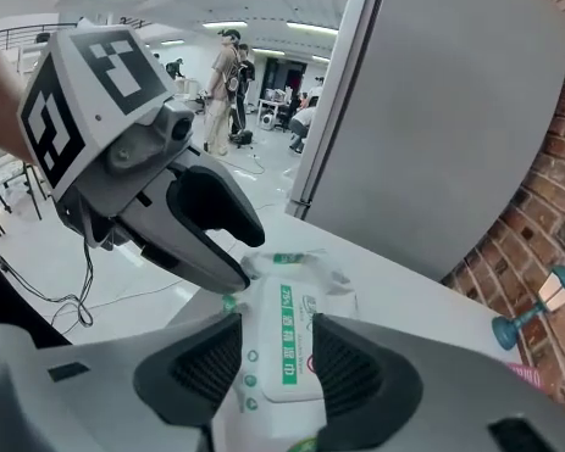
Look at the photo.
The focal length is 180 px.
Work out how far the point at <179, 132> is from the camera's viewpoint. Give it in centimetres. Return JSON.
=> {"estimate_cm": 11.0}
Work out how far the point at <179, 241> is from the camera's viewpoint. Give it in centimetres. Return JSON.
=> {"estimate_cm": 10.2}
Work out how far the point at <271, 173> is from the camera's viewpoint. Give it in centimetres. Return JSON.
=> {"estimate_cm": 240.0}
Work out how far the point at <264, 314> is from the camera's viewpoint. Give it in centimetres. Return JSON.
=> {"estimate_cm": 13.6}
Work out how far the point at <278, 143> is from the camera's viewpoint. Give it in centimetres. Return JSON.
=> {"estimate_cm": 359.3}
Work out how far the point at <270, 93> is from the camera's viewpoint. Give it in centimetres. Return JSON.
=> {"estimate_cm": 398.2}
